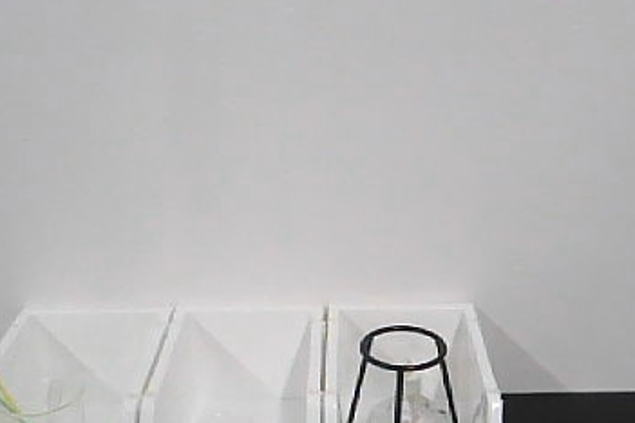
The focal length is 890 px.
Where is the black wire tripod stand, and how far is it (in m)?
(400, 349), 0.945 m
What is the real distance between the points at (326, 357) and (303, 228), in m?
0.138
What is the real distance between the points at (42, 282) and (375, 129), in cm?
37.8
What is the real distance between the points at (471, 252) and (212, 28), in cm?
33.6
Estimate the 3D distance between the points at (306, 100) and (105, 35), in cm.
19.4
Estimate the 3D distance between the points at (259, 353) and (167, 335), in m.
0.106
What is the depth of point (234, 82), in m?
0.843
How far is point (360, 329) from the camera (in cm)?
93.8
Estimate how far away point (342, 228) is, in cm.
90.5
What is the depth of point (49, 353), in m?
0.941
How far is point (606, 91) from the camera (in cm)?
85.7
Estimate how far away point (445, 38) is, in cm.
83.2
